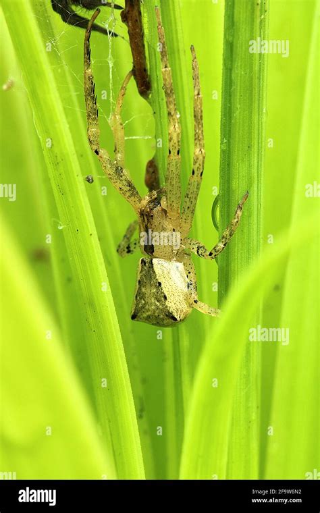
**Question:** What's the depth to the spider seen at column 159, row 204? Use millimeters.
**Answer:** About 37 millimeters

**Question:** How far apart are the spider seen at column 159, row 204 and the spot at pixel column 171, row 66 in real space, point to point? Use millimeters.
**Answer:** About 7 millimeters

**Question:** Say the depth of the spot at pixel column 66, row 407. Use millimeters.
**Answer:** About 31 millimeters

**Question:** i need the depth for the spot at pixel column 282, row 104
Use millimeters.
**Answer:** About 37 millimeters

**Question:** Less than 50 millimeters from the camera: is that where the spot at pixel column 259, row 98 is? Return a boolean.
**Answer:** True

